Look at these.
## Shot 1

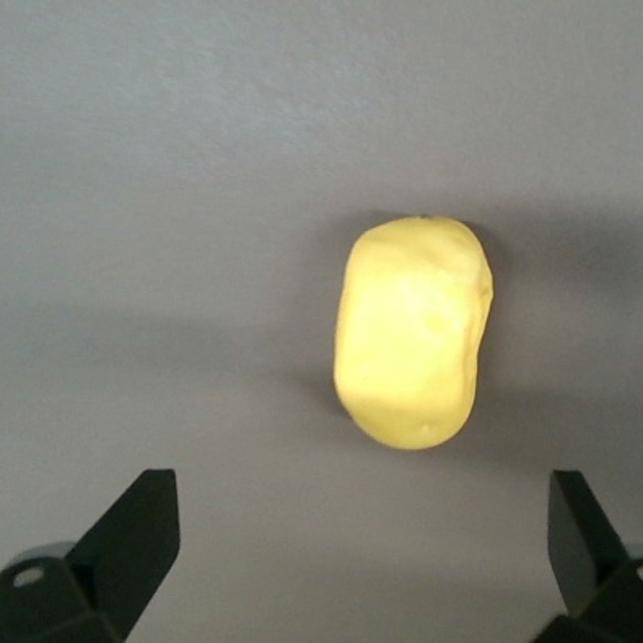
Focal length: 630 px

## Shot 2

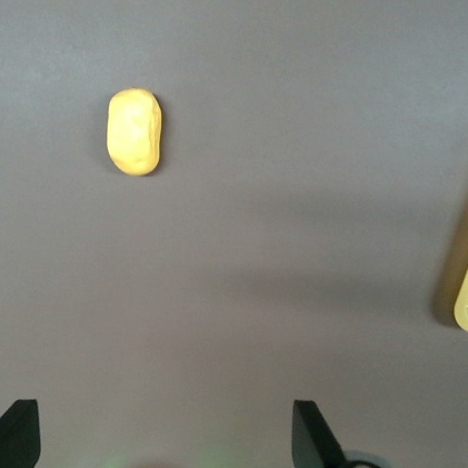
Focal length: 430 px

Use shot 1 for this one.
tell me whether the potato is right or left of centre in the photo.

Right.

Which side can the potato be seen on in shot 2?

Left.

